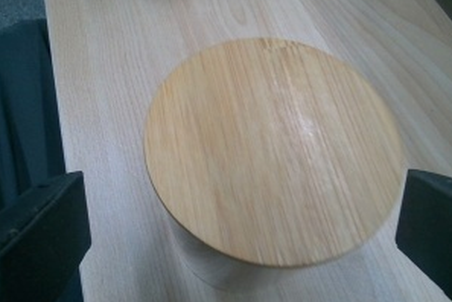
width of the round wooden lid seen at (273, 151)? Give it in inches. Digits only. 2.6
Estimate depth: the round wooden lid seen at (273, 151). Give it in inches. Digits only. 3.3
